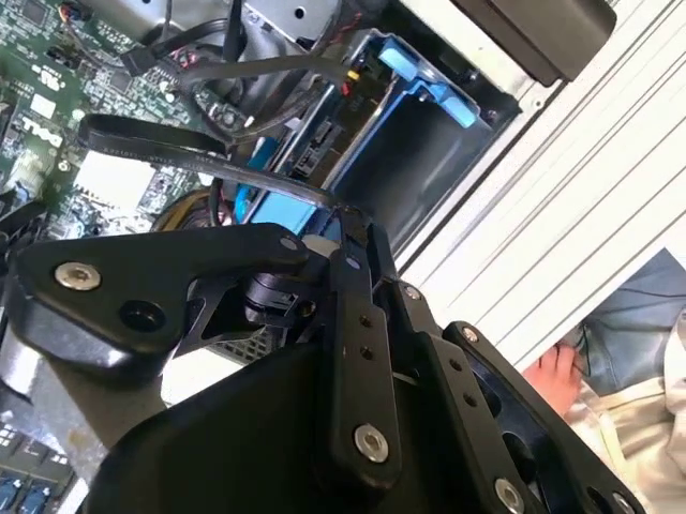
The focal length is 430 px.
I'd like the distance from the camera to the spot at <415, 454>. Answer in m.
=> The spot at <415, 454> sits about 0.073 m away.
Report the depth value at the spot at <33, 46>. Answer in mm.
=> Approximately 274 mm.
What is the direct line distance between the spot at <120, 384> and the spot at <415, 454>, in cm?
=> The distance is about 5.0 cm.
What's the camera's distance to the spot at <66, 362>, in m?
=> Depth: 0.065 m.
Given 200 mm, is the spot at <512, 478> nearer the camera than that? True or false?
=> True.
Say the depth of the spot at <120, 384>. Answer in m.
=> It's roughly 0.066 m from the lens.
